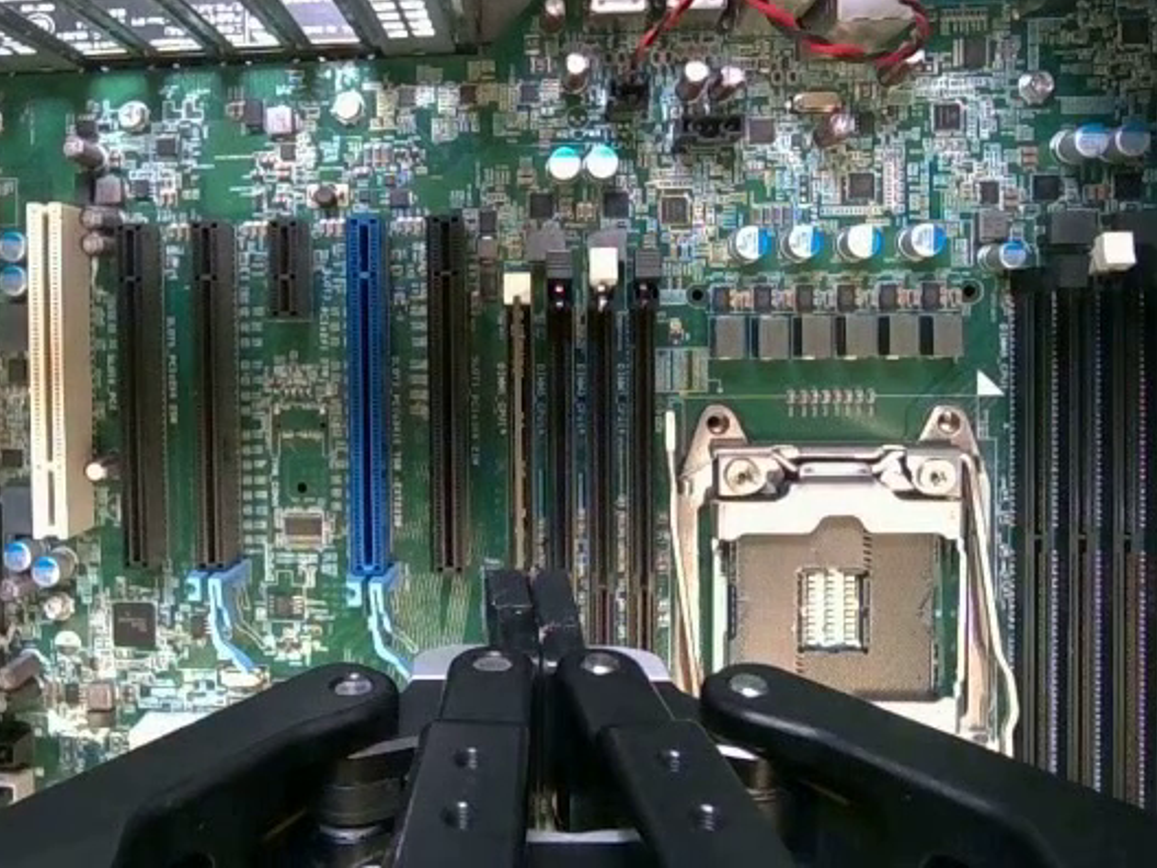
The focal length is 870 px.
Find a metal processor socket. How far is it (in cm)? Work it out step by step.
Pixel: (833, 573)
Opposite edges: (680, 577), (991, 577)
Span in the image = 991 − 680 = 311 px
True span ≈ 7.5 cm
Distance = focal length × true span / span in the image = 870 × 7.5 / 311 = 21.0 cm
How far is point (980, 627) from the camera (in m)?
0.211
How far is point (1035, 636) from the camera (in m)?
0.209
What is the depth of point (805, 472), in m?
0.210
